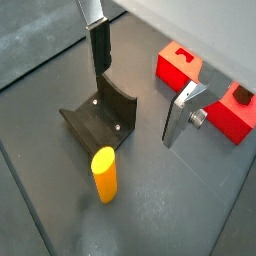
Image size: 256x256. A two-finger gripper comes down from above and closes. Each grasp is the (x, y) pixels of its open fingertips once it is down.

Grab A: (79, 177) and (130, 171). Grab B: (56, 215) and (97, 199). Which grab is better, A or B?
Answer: A

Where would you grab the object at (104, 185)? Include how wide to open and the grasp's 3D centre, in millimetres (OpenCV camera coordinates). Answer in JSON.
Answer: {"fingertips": [[87, 179], [123, 166]], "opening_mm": 54, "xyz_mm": [-28, 49, 226]}

